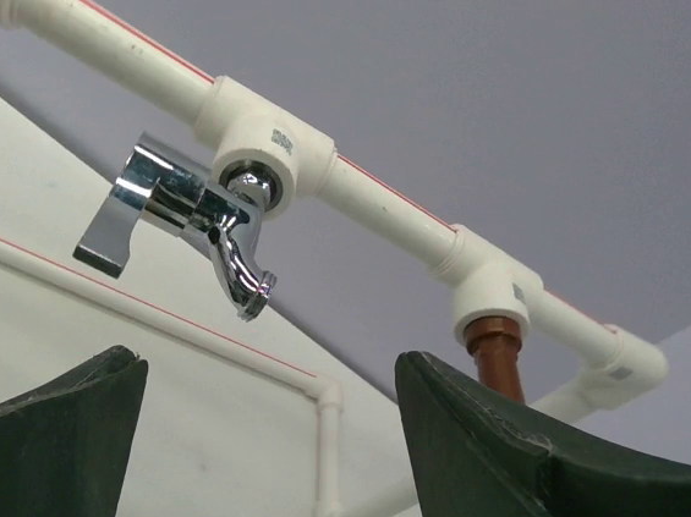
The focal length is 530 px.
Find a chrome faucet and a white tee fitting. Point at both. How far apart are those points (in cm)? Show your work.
Chrome faucet: at (164, 192), depth ≈ 17.9 cm
White tee fitting: at (243, 127), depth ≈ 22.2 cm
Offset across the image ≈ 4.3 cm
Depth offset = 22.2 - 17.9 = 4.3 cm
Distance = √(offset across the image² + depth offset²) = √(4.3² + 4.3²) = 6.1 cm
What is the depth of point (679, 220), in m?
0.53
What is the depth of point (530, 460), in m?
0.07
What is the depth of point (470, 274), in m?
0.27
